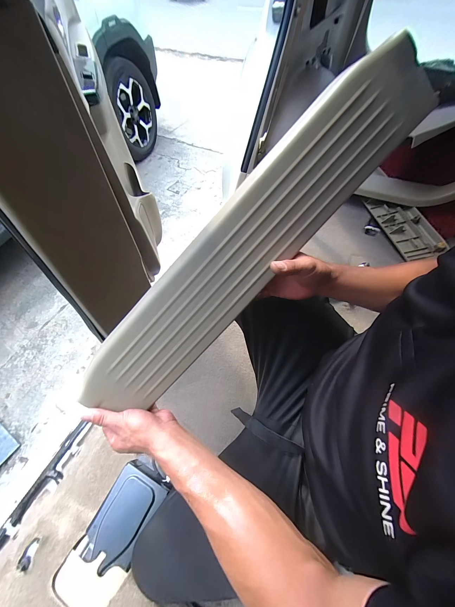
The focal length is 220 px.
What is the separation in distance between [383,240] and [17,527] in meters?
1.363

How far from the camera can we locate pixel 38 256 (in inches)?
14.10

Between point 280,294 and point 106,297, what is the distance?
0.465m

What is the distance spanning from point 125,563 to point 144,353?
46.4 cm

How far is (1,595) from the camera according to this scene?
1.528ft

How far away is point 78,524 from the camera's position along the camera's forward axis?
491 millimetres

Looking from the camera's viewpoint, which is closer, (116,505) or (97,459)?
(116,505)

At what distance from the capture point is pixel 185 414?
0.622m

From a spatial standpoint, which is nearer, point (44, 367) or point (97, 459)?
point (97, 459)

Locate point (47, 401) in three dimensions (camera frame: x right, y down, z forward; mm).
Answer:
(-942, 511, 1177)

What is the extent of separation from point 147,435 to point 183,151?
2.455 m

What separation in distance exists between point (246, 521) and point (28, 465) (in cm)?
128.4

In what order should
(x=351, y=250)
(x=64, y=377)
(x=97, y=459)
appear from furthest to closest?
(x=64, y=377)
(x=351, y=250)
(x=97, y=459)

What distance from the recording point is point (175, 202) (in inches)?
73.07

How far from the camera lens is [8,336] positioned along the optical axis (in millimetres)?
1360

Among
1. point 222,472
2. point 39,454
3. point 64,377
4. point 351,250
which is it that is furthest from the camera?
point 64,377

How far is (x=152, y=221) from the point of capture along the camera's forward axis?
0.819 metres

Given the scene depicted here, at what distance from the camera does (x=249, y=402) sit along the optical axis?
2.103 ft

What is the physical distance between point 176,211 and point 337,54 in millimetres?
1322

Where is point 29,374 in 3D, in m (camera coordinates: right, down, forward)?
(-1.097, 0.395, 1.246)

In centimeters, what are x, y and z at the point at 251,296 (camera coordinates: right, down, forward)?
(3.6, -1.1, 33.7)

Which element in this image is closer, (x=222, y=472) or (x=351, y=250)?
(x=222, y=472)

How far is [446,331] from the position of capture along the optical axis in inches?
6.44
